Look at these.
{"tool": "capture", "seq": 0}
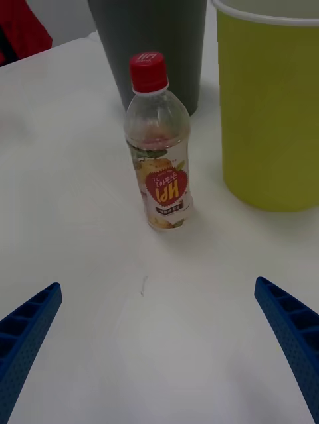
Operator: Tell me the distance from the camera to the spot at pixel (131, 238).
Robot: about 0.359 metres
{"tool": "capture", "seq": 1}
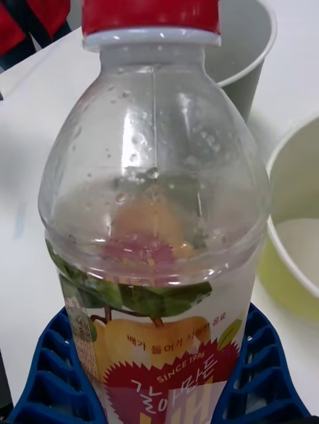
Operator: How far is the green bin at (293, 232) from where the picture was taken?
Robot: about 0.423 metres
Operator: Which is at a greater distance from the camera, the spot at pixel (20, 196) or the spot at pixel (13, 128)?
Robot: the spot at pixel (13, 128)
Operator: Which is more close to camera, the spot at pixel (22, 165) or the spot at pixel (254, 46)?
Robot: the spot at pixel (254, 46)
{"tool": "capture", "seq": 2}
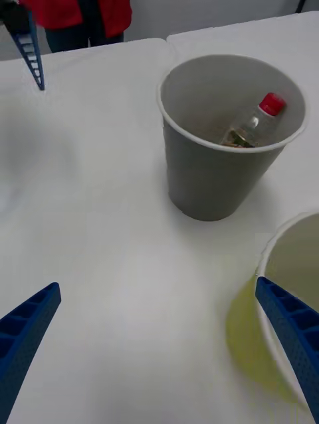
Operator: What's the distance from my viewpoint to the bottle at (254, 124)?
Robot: about 0.407 metres
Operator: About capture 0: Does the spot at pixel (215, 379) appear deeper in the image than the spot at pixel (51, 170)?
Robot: no
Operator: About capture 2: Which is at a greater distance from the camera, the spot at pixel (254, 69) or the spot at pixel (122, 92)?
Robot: the spot at pixel (122, 92)
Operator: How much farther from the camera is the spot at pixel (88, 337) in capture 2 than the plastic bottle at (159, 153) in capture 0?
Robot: 0.158 metres
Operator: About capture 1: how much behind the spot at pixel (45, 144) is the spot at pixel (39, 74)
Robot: about 0.118 metres
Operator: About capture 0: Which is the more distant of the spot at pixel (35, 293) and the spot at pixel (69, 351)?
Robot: the spot at pixel (35, 293)
